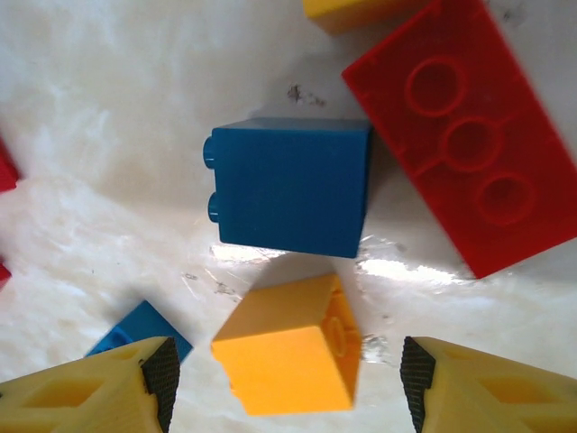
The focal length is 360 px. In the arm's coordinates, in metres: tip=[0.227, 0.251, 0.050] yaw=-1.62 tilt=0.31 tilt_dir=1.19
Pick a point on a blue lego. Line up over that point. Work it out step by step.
Blue lego: pixel (291, 176)
Going straight down, the gripper lands at: (300, 330)
Error right in the picture ≈ -0.002 m
Error up in the picture ≈ 0.045 m
Picture right, in the arm's axes = (cos(yaw), sin(yaw)) = (cos(-1.62), sin(-1.62)) = (-0.049, -0.999)
Picture up, in the arm's axes = (-sin(yaw), cos(yaw)) = (0.999, -0.049)
Move = error right · picture right + error up · picture up = -0.002 · (-0.049, -0.999) + 0.045 · (0.999, -0.049) = (0.045, 0.000) m
New position = tip + move = (0.227, 0.251) + (0.045, 0.000) = (0.272, 0.251) m
Distance to move = √(0.045² + 0.000²) = 0.045 m
Lined up to begin with (within 0.02 m)? 0.045 ≥ 0.02, so no
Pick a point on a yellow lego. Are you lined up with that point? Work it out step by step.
Yellow lego: pixel (287, 347)
Going straight down, the gripper lands at: (300, 330)
Error right in the picture ≈ -0.004 m
Error up in the picture ≈ -0.006 m
Picture right, in the arm's axes = (cos(yaw), sin(yaw)) = (cos(-1.62), sin(-1.62)) = (-0.049, -0.999)
Picture up, in the arm's axes = (-sin(yaw), cos(yaw)) = (0.999, -0.049)
Move = error right · picture right + error up · picture up = -0.004 · (-0.049, -0.999) + (-0.006) · (0.999, -0.049) = (-0.006, 0.004) m
New position = tip + move = (0.227, 0.251) + (-0.006, 0.004) = (0.221, 0.255) m
Distance to move = √((-0.006)² + 0.004²) = 0.007 m
Lined up (within 0.02 m)? 0.007 < 0.02, so yes
